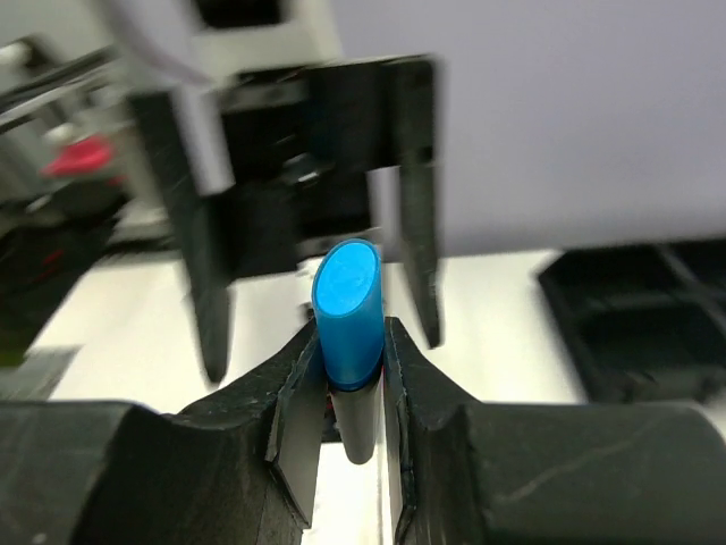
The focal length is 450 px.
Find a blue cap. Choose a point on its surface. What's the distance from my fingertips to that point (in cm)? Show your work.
Where the fingertips would meet: at (355, 326), depth: about 14.9 cm
Blue cap: at (346, 286), depth: about 10.5 cm
Ahead = object depth - fingertip depth = 10.5 - 14.9 = -4.4 cm
Right of the fingertips: about 0.0 cm
Down from the fingertips: about -1.5 cm
Straight-line distance = sqrt(ahead^2 + right^2 + down^2) = sqrt((-4.4)^2 + 0.0^2 + (-1.5)^2) = 4.6 cm
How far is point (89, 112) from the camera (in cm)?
83.4
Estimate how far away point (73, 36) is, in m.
1.812
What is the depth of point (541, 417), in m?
0.033
